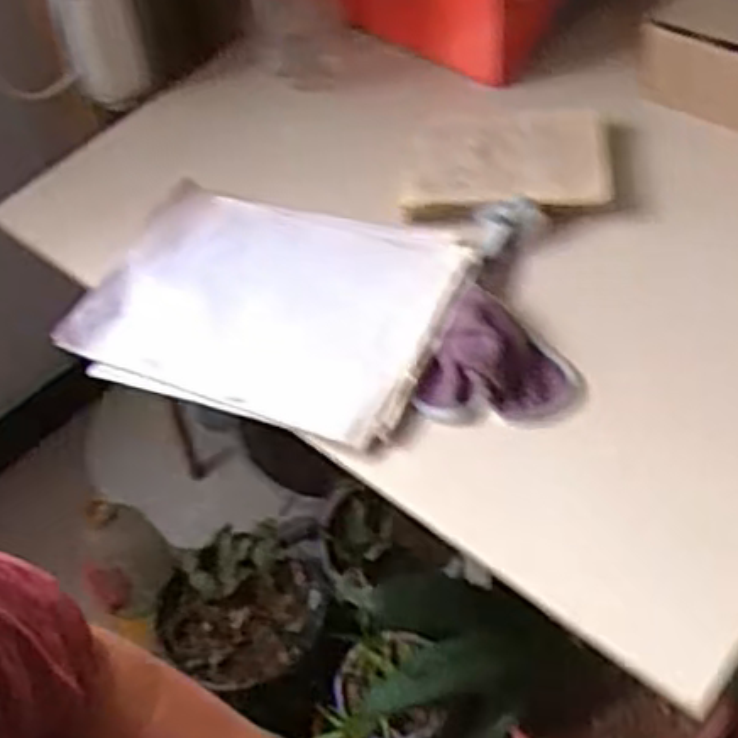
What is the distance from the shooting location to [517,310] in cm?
90.8

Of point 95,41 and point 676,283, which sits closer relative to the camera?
point 676,283

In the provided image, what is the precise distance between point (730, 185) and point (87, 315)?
0.580 m

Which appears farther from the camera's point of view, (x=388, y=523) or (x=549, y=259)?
(x=388, y=523)

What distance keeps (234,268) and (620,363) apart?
1.133 feet

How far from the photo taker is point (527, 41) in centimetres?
116.5

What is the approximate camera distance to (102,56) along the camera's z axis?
111.8cm

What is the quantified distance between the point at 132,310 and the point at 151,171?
23.3cm

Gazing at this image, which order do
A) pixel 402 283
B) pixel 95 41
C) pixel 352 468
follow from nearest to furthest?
pixel 352 468
pixel 402 283
pixel 95 41

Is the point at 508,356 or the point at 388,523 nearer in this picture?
the point at 508,356

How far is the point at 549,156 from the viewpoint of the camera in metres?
0.989

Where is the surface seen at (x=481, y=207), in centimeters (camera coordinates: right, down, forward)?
(9.9, -14.3, 96.8)

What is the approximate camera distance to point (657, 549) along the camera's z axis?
0.792 meters

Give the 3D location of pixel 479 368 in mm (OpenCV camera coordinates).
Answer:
(88, -1, 864)

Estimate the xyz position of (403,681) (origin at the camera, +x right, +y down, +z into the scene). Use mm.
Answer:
(37, 329, 1145)

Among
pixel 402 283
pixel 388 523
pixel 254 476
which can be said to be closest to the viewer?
pixel 402 283

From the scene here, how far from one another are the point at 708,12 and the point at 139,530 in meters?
0.829

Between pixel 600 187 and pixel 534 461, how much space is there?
283 mm

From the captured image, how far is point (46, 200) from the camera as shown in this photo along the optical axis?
1.073 metres

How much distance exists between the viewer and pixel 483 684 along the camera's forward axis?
109.6 centimetres

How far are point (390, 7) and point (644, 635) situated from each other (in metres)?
0.753

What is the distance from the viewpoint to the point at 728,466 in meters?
0.830

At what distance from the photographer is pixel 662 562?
2.570ft
